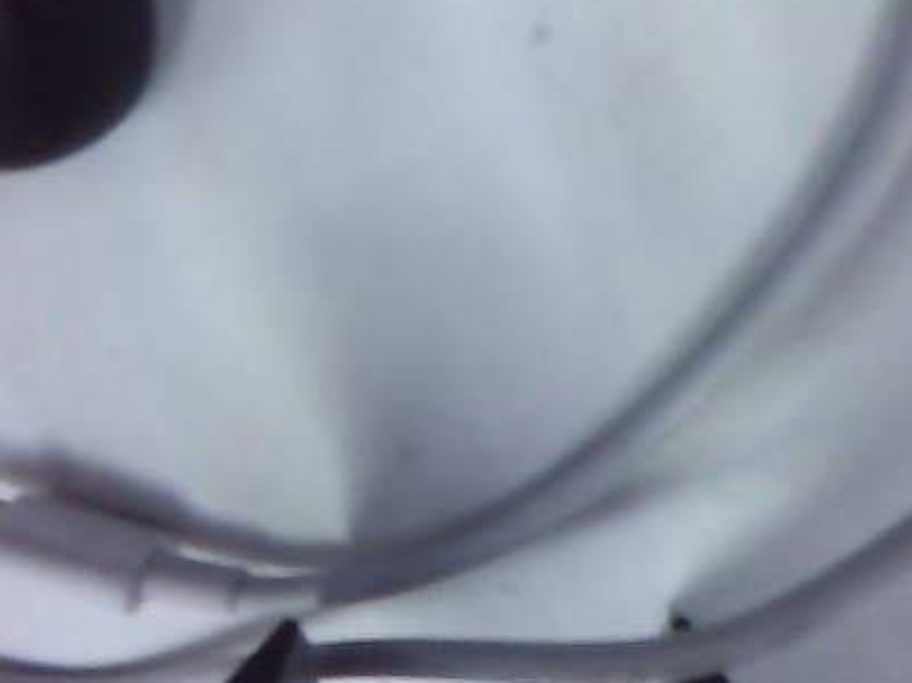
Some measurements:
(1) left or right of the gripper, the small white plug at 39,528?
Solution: Left.
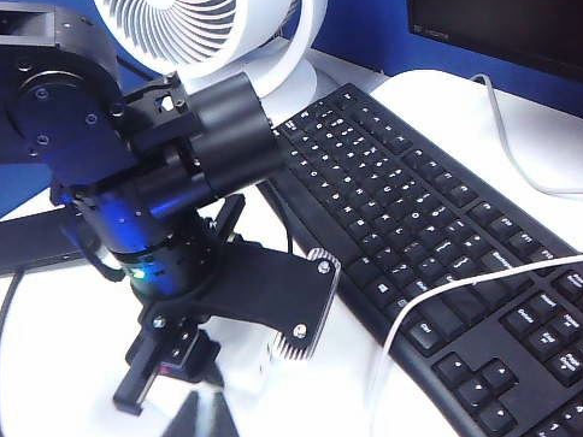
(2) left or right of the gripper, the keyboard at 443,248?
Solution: Right.
